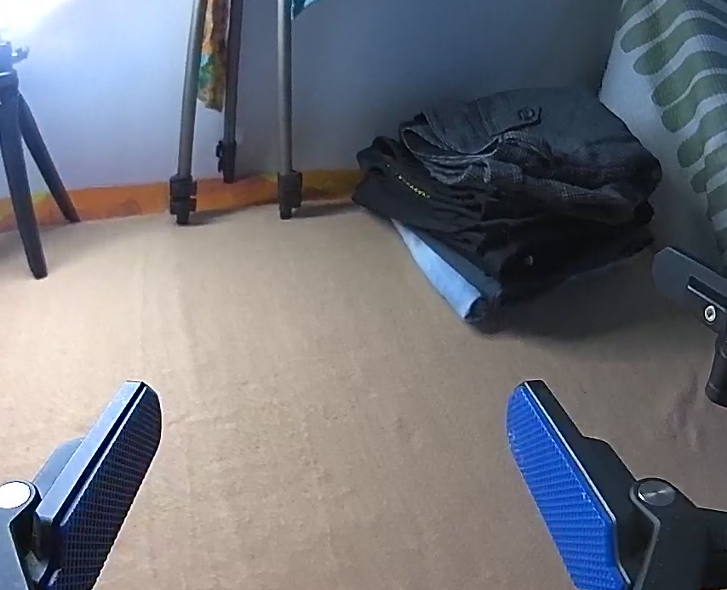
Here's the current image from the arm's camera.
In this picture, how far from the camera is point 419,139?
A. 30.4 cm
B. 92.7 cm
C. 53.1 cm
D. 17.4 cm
C

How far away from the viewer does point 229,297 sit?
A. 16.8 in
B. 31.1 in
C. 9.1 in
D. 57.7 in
A

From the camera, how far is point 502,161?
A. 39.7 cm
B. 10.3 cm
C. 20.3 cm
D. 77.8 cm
A

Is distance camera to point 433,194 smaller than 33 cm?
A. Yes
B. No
B

